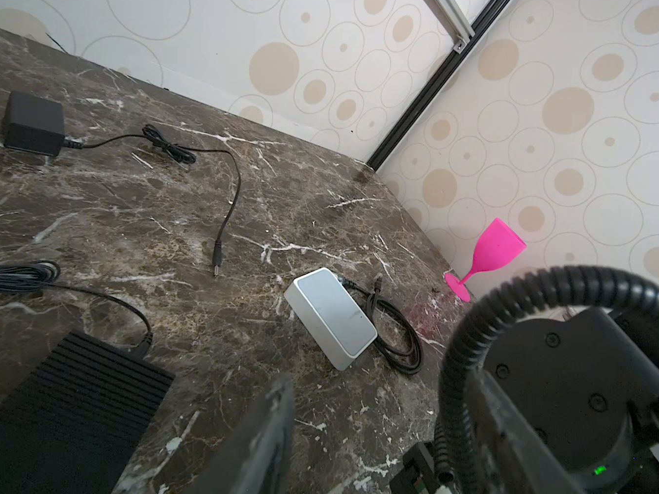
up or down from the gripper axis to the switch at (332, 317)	Down.
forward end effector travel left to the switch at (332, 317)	8.3 inches.
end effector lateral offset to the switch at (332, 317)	Left 1.8 inches.
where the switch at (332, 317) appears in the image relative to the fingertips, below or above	Above.
